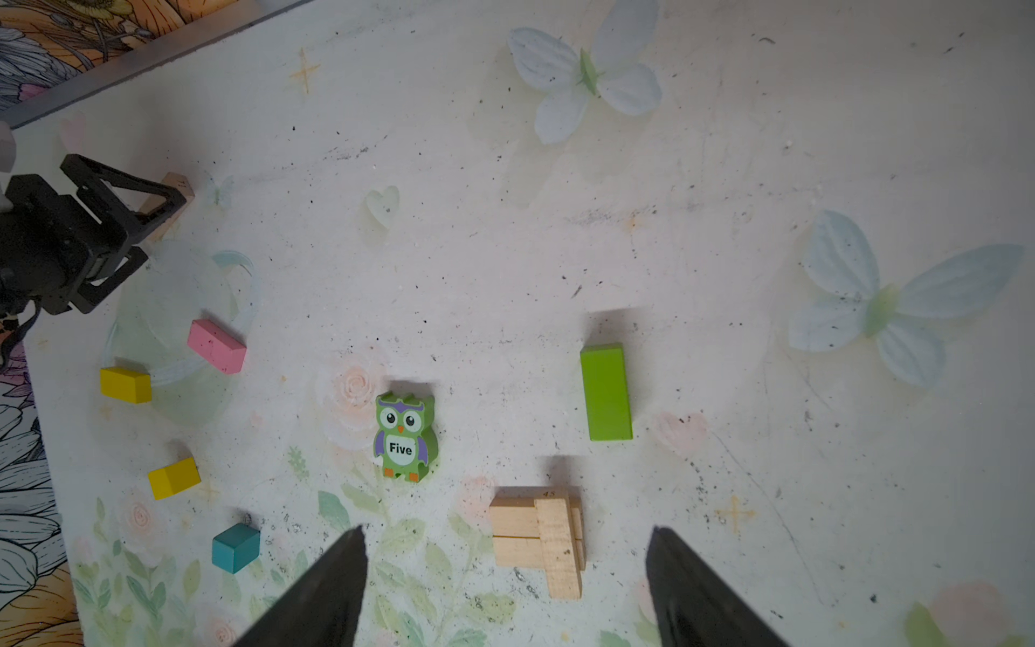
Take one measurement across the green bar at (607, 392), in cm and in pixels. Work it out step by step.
Physical size ≈ 2.8 cm
Opposite edges: (585, 395), (627, 391)
Apparent size = sqrt((627 - 585)^2 + (395 - 391)^2) = 42 px
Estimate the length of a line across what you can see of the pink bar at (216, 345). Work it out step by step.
Physical size ≈ 6.5 cm
Opposite edges: (191, 326), (242, 365)
Apparent size = sqrt((242 - 191)^2 + (365 - 326)^2) = 64 px
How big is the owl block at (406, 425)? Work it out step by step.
Physical size ≈ 6.6 cm
Opposite edges: (404, 475), (408, 395)
Apparent size = sqrt((408 - 404)^2 + (475 - 395)^2) = 80 px
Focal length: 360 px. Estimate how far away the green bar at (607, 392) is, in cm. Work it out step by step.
Distance = focal length * physical size / apparent size = 360 * 2.8 / 42 = 24.0 cm
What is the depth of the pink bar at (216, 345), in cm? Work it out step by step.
Distance = focal length * physical size / apparent size = 360 * 6.5 / 64 = 36.6 cm
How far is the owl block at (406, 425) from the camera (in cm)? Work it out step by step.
Distance = focal length * physical size / apparent size = 360 * 6.6 / 80 = 29.7 cm
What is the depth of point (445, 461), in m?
0.33
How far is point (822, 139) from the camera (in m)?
0.23
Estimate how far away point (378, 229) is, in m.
0.32
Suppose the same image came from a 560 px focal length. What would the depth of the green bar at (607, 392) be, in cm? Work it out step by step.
Distance = focal length * physical size / apparent size = 560 * 2.8 / 42 = 37.3 cm
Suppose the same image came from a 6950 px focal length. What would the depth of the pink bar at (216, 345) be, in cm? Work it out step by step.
Distance = focal length * physical size / apparent size = 6950 * 6.5 / 64 = 705.9 cm
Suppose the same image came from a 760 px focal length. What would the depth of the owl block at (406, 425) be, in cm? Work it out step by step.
Distance = focal length * physical size / apparent size = 760 * 6.6 / 80 = 62.7 cm
